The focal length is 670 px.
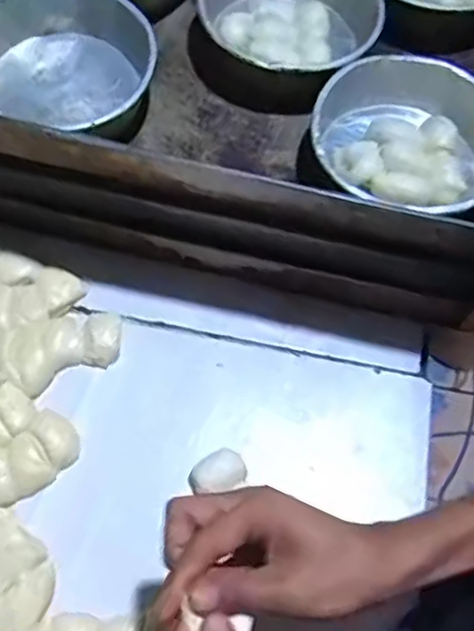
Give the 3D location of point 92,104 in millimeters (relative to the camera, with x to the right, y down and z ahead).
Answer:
(-123, -179, 555)

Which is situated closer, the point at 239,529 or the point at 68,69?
the point at 239,529

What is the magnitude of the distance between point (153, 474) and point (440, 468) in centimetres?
107.3

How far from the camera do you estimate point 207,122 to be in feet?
1.84

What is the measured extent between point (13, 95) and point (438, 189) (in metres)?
0.36

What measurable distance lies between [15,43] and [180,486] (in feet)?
1.34

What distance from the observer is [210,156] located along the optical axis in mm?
542

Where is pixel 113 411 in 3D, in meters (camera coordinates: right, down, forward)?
(-0.104, 0.080, 0.559)

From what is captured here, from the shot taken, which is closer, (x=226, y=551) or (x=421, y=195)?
(x=226, y=551)

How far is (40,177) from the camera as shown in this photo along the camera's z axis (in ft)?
1.75

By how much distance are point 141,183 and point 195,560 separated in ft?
0.94

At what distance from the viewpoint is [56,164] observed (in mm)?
513

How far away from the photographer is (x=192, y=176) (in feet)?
1.59

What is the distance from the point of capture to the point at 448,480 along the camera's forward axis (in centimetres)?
145.2

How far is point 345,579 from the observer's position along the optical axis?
0.35 m

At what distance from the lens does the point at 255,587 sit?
0.34 m

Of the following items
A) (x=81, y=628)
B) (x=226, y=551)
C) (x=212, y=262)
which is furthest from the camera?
(x=212, y=262)

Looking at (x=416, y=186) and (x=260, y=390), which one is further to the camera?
(x=260, y=390)

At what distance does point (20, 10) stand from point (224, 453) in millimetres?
410

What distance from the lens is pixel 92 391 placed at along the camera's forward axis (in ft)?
1.85

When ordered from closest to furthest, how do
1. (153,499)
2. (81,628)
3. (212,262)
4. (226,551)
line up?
(226,551) < (81,628) < (153,499) < (212,262)

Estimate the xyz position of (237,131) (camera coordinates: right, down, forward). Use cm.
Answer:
(0.0, -15.4, 55.4)
